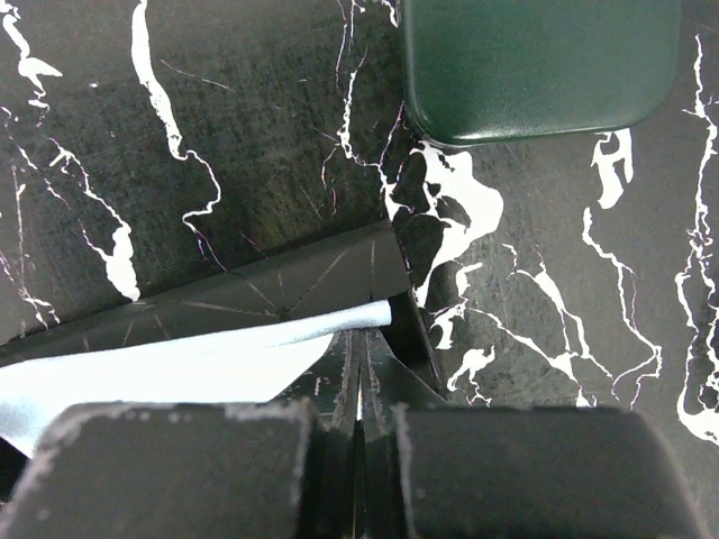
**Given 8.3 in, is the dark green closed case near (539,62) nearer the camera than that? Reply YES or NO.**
YES.

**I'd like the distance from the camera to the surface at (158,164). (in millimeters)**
Approx. 152 mm.

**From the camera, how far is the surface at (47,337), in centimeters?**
Approx. 14.6 cm.

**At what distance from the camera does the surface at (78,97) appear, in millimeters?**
Approx. 147 mm.

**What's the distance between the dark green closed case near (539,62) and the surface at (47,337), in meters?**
Approx. 0.173 m.

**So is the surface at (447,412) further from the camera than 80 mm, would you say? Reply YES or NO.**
NO.

